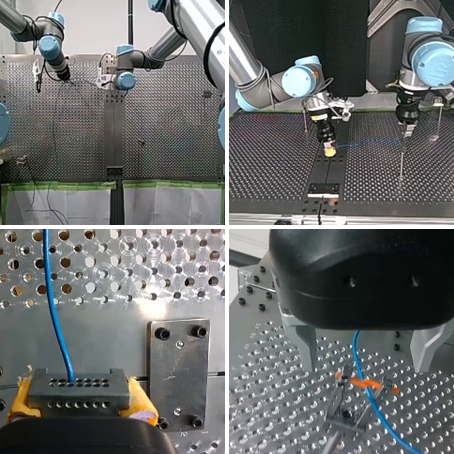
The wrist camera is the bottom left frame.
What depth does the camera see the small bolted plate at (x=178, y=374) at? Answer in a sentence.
The camera sees the small bolted plate at (x=178, y=374) at a depth of 24.4 centimetres.
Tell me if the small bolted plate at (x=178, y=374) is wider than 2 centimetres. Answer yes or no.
yes
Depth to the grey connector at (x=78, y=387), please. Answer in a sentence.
From the viewpoint of this photo, the grey connector at (x=78, y=387) is 11.6 centimetres away.
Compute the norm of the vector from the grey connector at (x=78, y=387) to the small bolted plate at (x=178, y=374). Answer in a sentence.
As the crow flies, the grey connector at (x=78, y=387) to the small bolted plate at (x=178, y=374) is 15.5 centimetres.
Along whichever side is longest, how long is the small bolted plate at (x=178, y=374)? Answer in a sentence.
The real-world length of the small bolted plate at (x=178, y=374) comes to approximately 10.0 centimetres.
